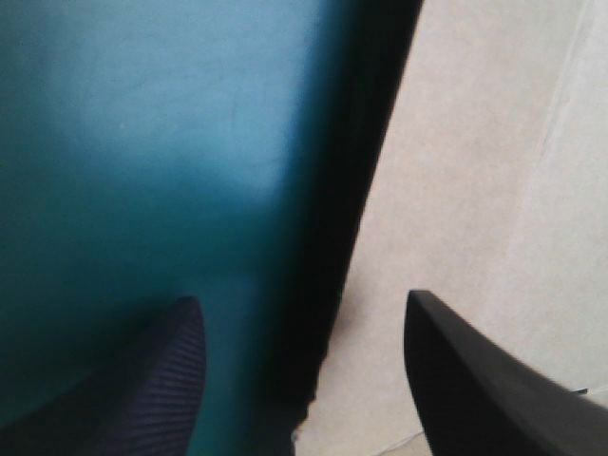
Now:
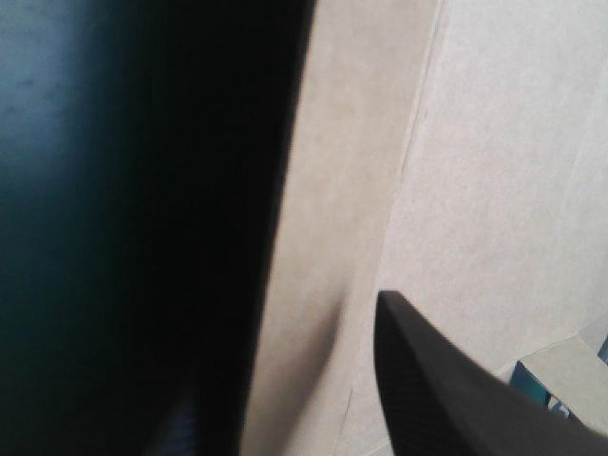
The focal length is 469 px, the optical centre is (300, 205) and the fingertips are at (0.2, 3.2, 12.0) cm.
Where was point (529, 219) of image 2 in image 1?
out of view
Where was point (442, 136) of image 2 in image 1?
[580, 122]
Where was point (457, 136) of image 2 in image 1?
[592, 126]
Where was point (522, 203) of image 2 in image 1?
out of view
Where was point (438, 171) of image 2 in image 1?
[576, 155]
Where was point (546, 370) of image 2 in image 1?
out of view
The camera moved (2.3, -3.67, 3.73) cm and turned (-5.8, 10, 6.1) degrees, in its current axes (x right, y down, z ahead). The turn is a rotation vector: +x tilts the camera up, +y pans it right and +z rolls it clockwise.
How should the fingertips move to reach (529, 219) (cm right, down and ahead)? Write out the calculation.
In image 1: out of view, so can't triangulate
Depth by eye ≈ 23.5 cm
Right of the camera = (x − centre x) × depth ÷ focal length = (529 − 300) × 23.5 ÷ 469 = 11.5 cm
Down from the camera = (y − centre y) × depth ÷ focal length = (219 − 205) × 23.5 ÷ 469 = 0.7 cm
Offset = (right, down, depth) − fingertips = (11.5, 0.7, 23.5) − (0.2, 3.2, 12.0) = (11.3, -2.5, 11.5) cm
Is that point where the fingertips would close? no
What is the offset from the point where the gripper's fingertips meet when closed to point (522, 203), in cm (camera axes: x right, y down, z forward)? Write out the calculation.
In image 1: out of view, so can't triangulate
Depth by eye ≈ 22.4 cm
Right of the camera = (x − centre x) × depth ÷ focal length = (522 − 300) × 22.4 ÷ 469 = 10.6 cm
Down from the camera = (y − centre y) × depth ÷ focal length = (203 − 205) × 22.4 ÷ 469 = -0.1 cm
Offset = (right, down, depth) − fingertips = (10.6, -0.1, 22.4) − (0.2, 3.2, 12.0) = (10.4, -3.3, 10.4) cm
Is that point where the fingertips would close? no
